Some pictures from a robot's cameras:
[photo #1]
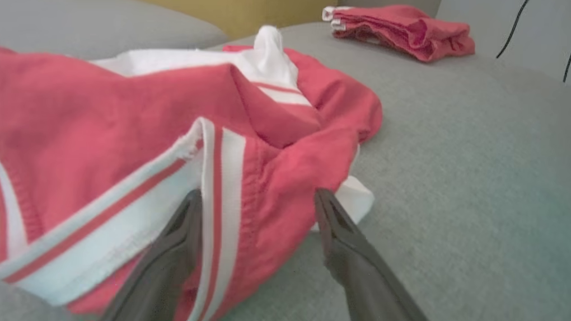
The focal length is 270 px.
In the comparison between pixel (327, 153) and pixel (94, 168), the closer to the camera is pixel (94, 168).
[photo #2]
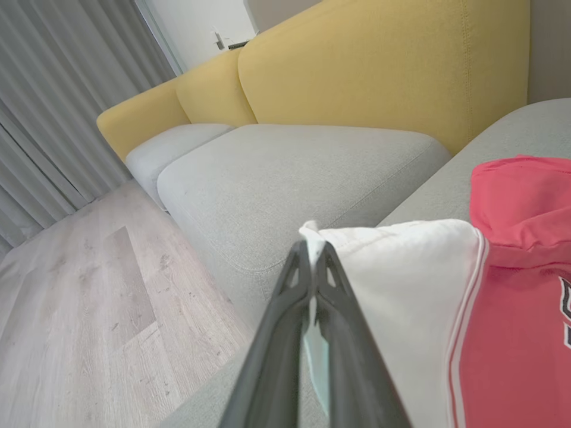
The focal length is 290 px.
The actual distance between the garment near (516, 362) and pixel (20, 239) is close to 3.776 m.
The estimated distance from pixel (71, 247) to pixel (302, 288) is 2.535 m.
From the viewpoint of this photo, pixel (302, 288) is 0.079 m away.
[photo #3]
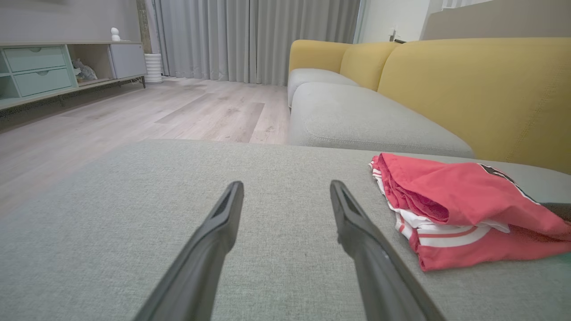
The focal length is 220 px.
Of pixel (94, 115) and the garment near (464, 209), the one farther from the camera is pixel (94, 115).
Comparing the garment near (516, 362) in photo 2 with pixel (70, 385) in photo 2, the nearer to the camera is the garment near (516, 362) in photo 2.
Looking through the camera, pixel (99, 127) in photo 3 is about 1.418 m away.
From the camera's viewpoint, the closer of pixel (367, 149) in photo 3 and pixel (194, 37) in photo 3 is pixel (367, 149) in photo 3.
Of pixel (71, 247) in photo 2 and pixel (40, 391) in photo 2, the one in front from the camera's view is pixel (40, 391) in photo 2.
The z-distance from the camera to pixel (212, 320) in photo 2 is 0.929 m.
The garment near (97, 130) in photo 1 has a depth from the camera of 0.094 m.
